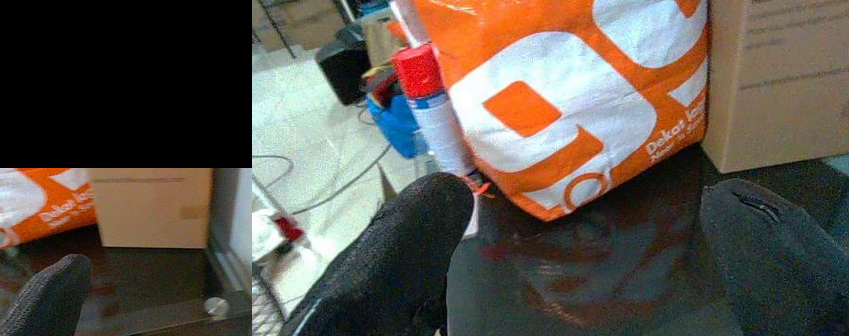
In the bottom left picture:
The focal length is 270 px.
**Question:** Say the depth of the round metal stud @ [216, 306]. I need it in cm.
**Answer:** 35.4 cm

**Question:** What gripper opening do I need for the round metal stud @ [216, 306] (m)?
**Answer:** 0.032 m

